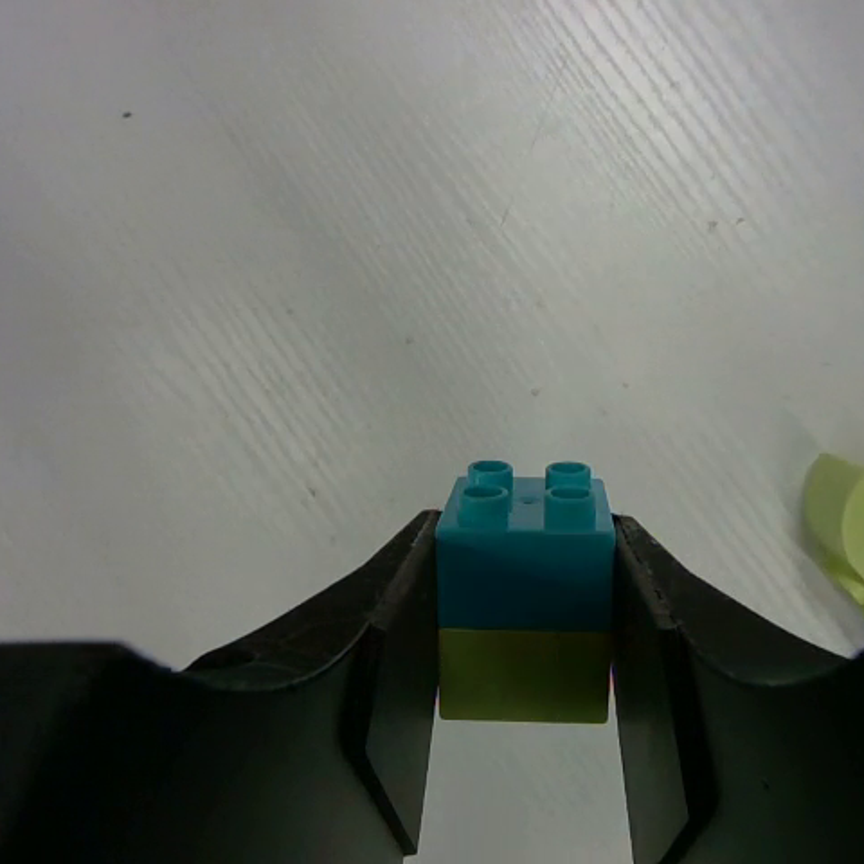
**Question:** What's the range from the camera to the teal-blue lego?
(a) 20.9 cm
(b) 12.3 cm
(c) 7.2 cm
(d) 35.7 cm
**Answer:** b

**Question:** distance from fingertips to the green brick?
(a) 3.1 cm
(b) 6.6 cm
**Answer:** a

